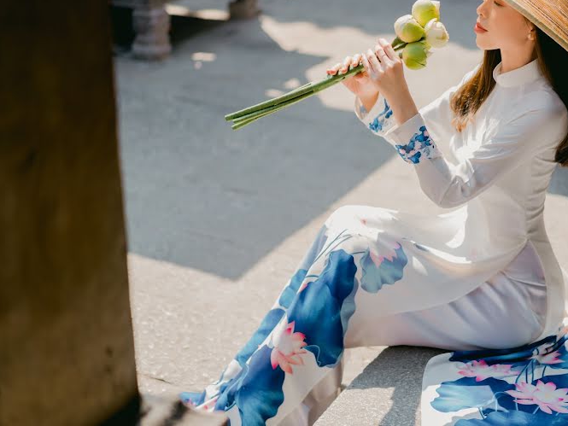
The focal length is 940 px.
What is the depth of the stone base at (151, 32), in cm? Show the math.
Endpoints: (151, 7), (151, 60)
True size ≈ 32.6 cm
Apparent size = 60 - 7 = 53 px
Distance = focal length × true size / apparent size = 940 × 32.6 / 53 = 578.2 cm
